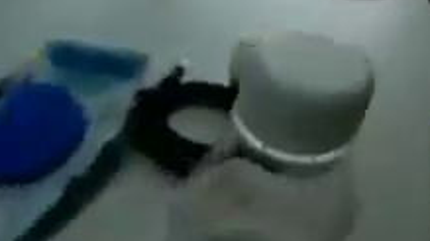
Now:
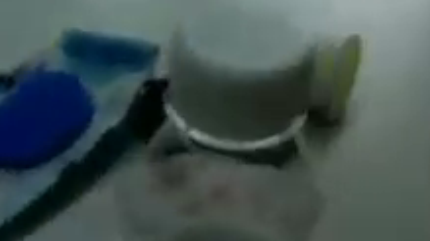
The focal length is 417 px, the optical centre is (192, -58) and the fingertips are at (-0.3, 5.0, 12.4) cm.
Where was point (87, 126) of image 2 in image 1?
[82, 139]
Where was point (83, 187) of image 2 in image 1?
[83, 200]
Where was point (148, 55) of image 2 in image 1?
[135, 65]
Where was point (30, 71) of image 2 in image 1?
[17, 83]
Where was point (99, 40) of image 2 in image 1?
[87, 49]
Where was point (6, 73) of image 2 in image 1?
out of view
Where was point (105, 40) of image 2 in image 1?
[92, 49]
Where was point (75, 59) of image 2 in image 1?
[63, 70]
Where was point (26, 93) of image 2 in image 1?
[15, 105]
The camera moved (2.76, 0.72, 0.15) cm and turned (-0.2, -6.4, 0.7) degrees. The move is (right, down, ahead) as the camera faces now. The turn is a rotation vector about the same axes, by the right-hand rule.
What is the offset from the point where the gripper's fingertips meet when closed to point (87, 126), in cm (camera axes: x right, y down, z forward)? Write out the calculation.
Match in image 1: (82, 139)
Lens distortion: noticeable, but triangulation still works here
Without the rotation = (82, 139) rotated by (0.2, 6.4, -0.7) degrees = (133, 134)
Parallax in x = 133 - 87 = 46 px
Pixels from centre = 133 - 192 = -59 px
Depth = (focal length · move right - pixels from centre · move ahead) / parallax = (417 · 2.76 - (-59) · 0.15) / 46 = (1150.92 - (-8.85)) / 46 = 1159.77 / 46 = 25.2 cm
Right of the camera ≈ -7.0 cm
Down from the camera ≈ 12.3 cm
Offset = (right, down, depth) - fingertips = (-7.0, 12.3, 25.2) - (-0.3, 5.0, 12.4) = (-6.7, 7.3, 12.8) cm
Between the fingers? no
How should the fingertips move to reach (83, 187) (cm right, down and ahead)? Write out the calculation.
Match in image 1: (83, 200)
Lens distortion: noticeable, but triangulation still works here
Without the rotation = (83, 200) rotated by (0.2, 6.4, -0.7) degrees = (135, 193)
Parallax in x = 135 - 83 = 52 px
Pixels from centre = 135 - 192 = -57 px
Depth = (focal length · move right - pixels from centre · move ahead) / parallax = (417 · 2.76 - (-57) · 0.15) / 52 = (1150.92 - (-8.55)) / 52 = 1159.47 / 52 = 22.3 cm
Right of the camera ≈ -6.9 cm
Down from the camera ≈ 15.5 cm
Offset = (right, down, depth) - fingertips = (-6.9, 15.5, 22.3) - (-0.3, 5.0, 12.4) = (-6.6, 10.5, 9.9) cm
Between the fingers? no
